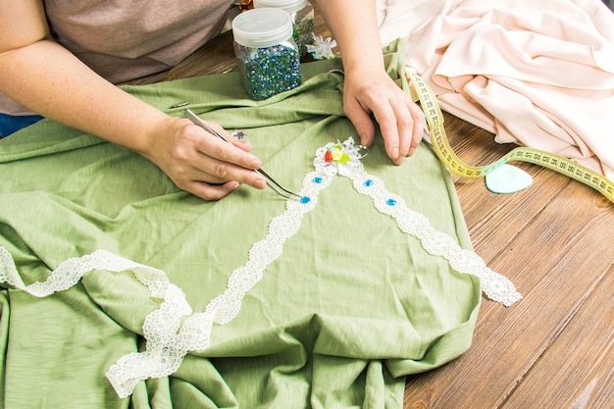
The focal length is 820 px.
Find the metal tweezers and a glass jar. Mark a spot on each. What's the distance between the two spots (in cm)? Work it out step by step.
Metal tweezers: pixel (258, 171), depth ≈ 85.8 cm
Glass jar: pixel (266, 52), depth ≈ 93.0 cm
Offset across the image ≈ 13.8 cm
Depth offset = 93.0 − 85.8 = 7.2 cm
Straight-line distance = √(offset across the image² + depth offset²) = √(13.8² + 7.2²) = 15.6 cm
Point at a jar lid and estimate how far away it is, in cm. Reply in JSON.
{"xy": [262, 27], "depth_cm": 92.7}
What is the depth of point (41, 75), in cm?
87.5
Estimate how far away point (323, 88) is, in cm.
95.2
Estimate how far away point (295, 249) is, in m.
0.806
